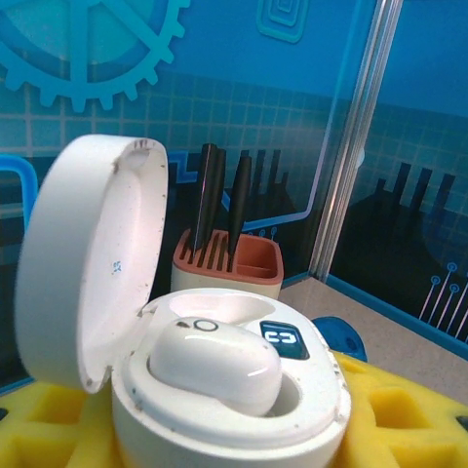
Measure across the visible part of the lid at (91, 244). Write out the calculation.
Actual size ≈ 3.7 cm
Opposite edges: (59, 383), (117, 136)
Size in pixels = √((117 - 59)² + (383 - 136)²) = 254 px
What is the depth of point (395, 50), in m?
0.76
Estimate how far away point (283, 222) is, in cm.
81.5
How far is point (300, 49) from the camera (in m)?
0.66
